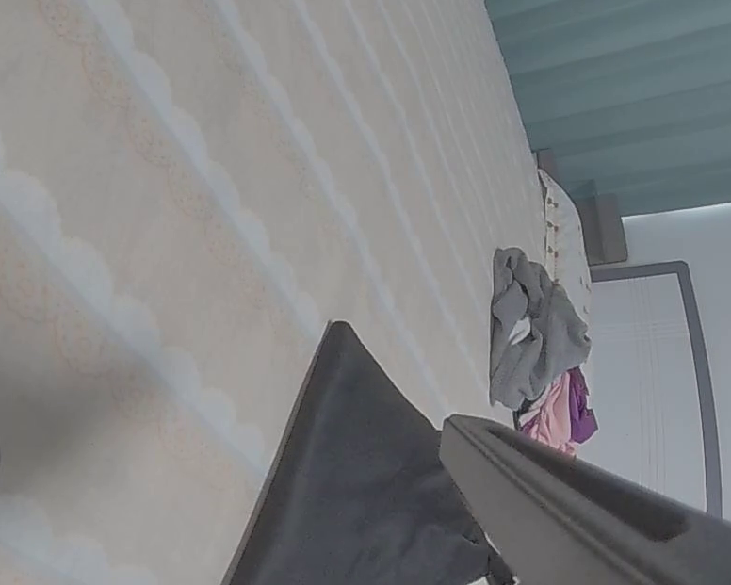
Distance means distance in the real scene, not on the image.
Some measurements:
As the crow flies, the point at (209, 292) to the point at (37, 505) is 11 cm.
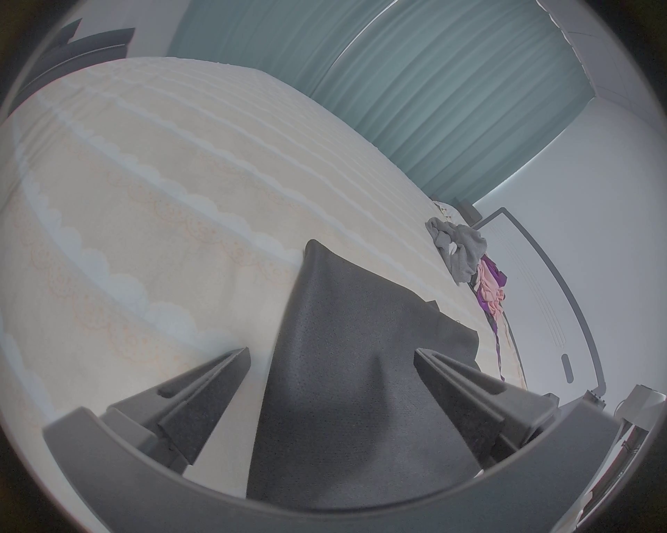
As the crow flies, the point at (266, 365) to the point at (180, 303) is 6 cm.
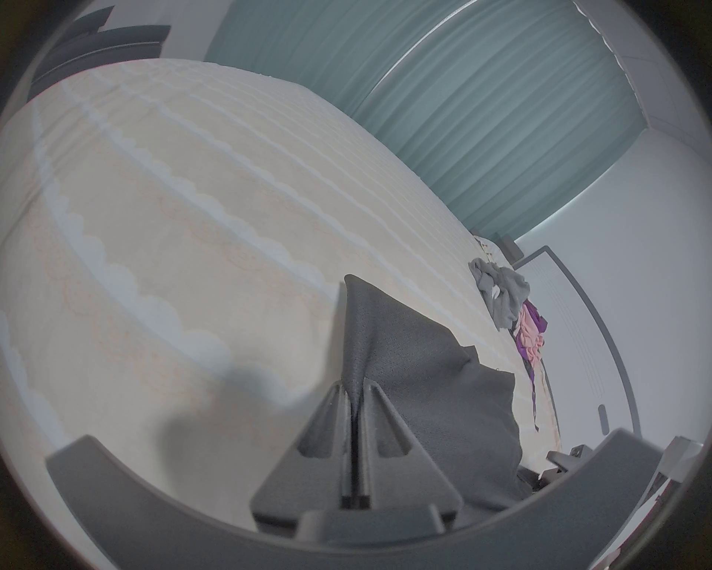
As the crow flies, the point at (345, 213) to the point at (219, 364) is 19 cm.
